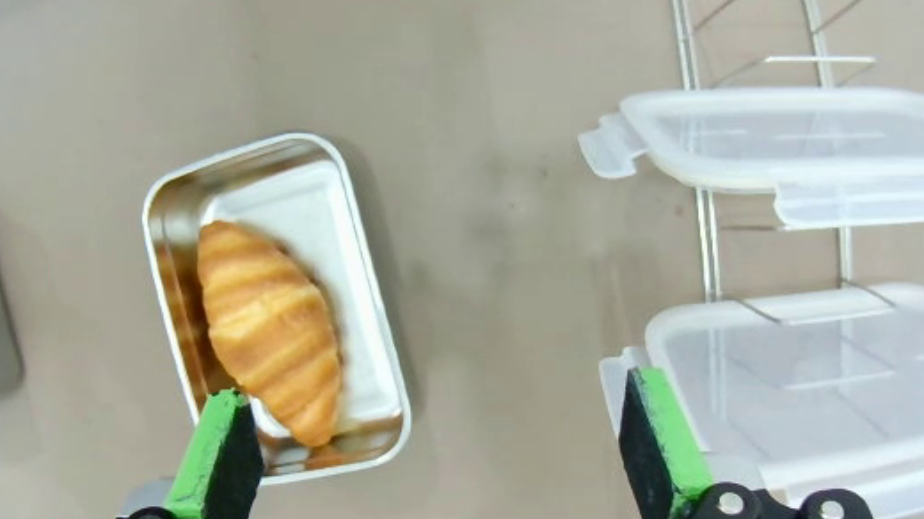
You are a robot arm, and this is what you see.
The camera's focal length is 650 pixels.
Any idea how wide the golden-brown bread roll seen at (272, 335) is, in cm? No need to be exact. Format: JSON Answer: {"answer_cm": 7}
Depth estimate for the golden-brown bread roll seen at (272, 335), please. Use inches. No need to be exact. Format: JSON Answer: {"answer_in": 14}
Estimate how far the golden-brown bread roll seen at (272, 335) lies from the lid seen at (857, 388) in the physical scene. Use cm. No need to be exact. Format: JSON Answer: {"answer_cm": 30}
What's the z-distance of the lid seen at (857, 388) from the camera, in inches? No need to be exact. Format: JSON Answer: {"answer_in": 10}
